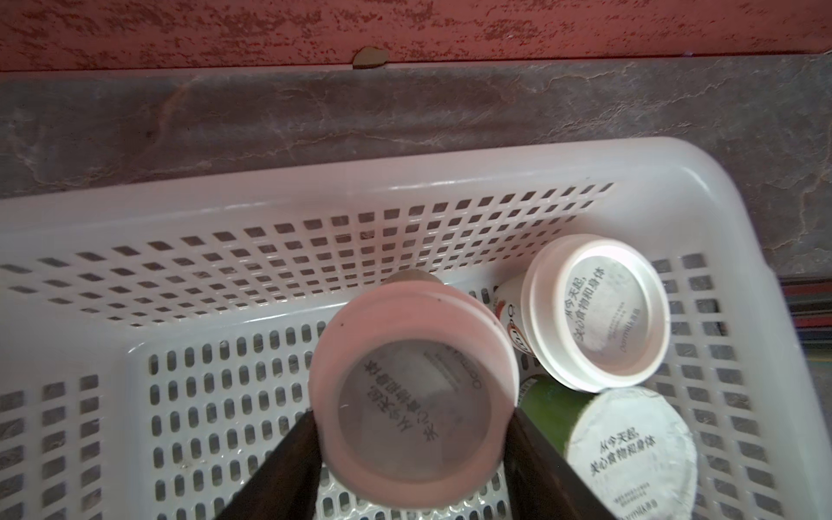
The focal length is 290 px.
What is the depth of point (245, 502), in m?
0.061
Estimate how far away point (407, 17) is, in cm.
22.2
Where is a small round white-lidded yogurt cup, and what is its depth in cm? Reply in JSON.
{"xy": [582, 311], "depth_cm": 14.7}
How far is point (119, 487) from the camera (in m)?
0.153
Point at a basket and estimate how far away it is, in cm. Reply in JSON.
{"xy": [174, 287], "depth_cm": 13.2}
